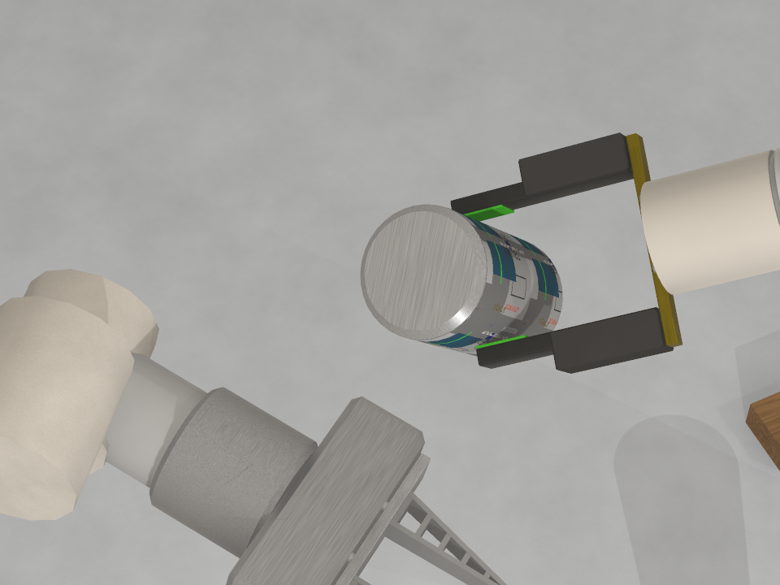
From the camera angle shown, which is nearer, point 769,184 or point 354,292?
point 769,184

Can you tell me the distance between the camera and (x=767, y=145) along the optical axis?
1483mm

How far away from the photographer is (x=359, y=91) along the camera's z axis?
1.51m

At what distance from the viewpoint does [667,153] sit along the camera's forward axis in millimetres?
1477

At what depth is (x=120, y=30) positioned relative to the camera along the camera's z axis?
154.2 cm

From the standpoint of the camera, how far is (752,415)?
4.351 ft

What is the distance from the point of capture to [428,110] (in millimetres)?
1498

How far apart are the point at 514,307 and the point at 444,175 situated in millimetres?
439

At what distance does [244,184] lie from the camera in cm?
145.5

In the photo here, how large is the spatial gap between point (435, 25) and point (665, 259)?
596 millimetres

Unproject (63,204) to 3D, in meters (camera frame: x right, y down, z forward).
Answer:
(-0.226, -0.061, 1.442)

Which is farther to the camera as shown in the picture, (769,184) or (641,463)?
(641,463)

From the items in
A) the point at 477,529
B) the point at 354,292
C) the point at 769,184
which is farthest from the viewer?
the point at 354,292

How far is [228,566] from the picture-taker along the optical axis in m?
1.27

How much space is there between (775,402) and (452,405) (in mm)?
206

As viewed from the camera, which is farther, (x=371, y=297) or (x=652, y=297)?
(x=652, y=297)

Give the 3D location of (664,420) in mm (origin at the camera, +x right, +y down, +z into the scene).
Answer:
(177, 83, 1340)

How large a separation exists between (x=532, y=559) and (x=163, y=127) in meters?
0.43

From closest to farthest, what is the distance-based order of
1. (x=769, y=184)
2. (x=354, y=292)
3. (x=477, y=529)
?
(x=769, y=184)
(x=477, y=529)
(x=354, y=292)

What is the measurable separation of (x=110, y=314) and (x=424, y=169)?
47.5cm

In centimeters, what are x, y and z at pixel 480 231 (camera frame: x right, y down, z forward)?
(4.4, -2.9, 100.3)

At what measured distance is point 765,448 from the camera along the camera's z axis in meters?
1.33

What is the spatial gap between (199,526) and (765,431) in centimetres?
45.0
